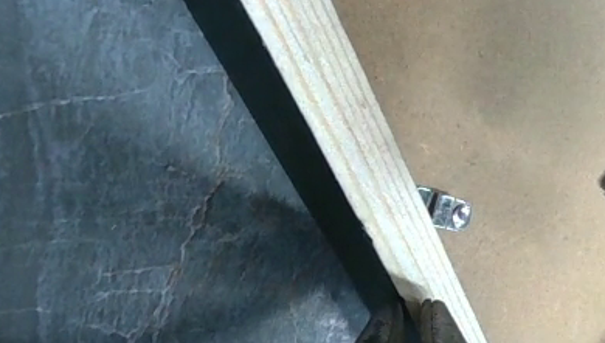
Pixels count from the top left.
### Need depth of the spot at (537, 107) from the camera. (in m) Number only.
0.171

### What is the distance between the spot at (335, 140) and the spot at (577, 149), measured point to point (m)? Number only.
0.097

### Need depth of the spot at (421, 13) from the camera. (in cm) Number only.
14.4

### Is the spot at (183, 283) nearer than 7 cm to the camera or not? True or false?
False

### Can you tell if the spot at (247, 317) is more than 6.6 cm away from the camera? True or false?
True

